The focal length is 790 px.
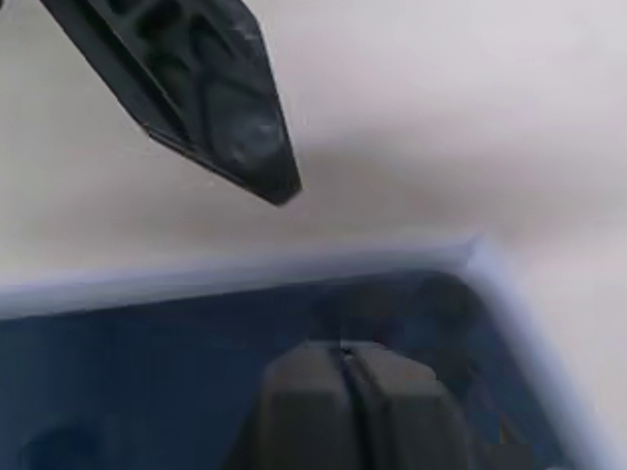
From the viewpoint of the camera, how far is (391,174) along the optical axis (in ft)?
0.77

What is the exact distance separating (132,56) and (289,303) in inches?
2.81

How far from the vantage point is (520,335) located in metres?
0.20

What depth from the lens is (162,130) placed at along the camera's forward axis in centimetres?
14.7

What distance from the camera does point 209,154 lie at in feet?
0.48

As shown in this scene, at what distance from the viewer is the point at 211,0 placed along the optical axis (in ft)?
0.48

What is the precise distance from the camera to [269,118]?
0.15 meters

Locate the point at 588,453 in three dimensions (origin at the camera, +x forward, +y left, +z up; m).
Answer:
(0.176, -0.062, -0.049)

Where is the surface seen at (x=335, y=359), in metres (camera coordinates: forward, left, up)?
(0.084, -0.002, -0.013)

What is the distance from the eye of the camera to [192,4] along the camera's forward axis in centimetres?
14.5

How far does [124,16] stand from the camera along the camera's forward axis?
5.63 inches

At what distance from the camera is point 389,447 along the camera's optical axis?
66 mm

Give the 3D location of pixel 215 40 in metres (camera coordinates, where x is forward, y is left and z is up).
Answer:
(0.147, 0.018, 0.035)
